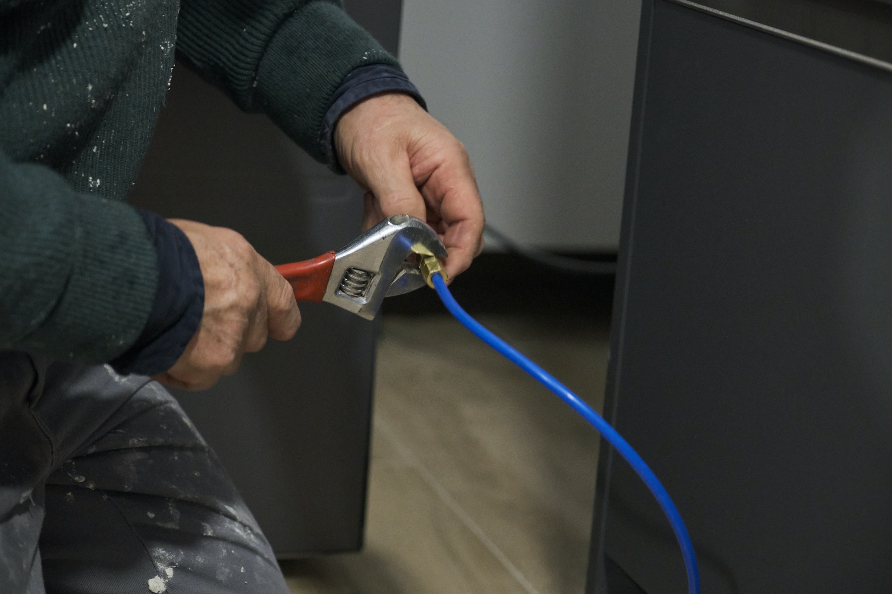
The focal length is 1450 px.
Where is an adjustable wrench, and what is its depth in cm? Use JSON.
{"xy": [370, 267], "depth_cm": 122.0}
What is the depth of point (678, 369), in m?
1.312
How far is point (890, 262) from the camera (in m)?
1.098
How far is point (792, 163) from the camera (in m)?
1.162
